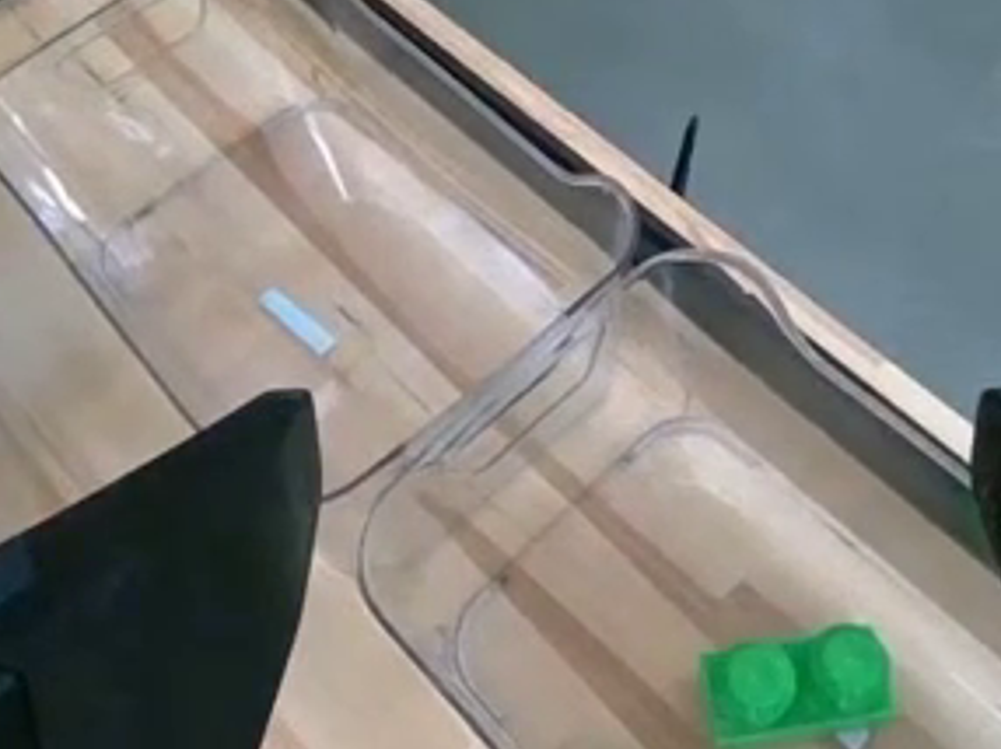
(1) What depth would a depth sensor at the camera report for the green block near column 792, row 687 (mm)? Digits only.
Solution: 381
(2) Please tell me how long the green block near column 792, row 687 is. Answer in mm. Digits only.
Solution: 63
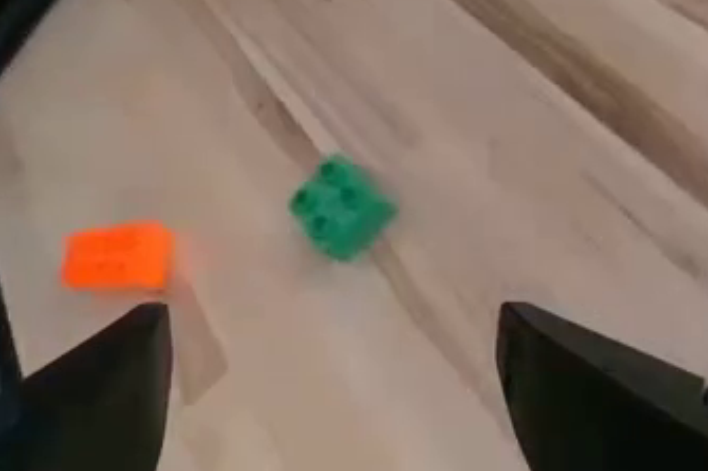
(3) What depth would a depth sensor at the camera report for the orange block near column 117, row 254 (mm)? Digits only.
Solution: 361
